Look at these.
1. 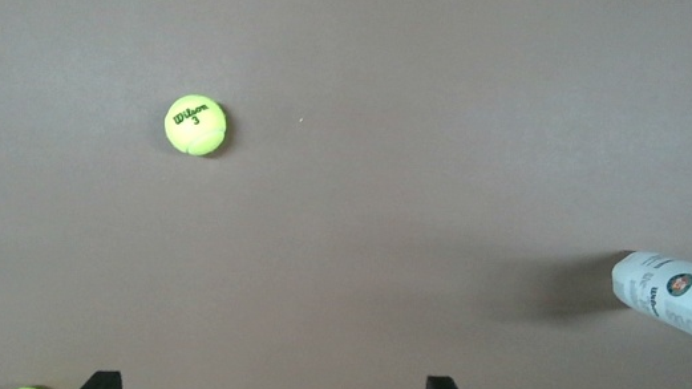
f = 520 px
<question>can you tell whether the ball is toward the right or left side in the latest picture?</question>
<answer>Left</answer>
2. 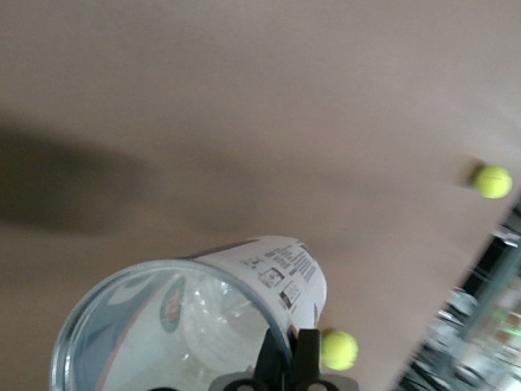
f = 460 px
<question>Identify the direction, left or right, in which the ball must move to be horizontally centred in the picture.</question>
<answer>Left</answer>
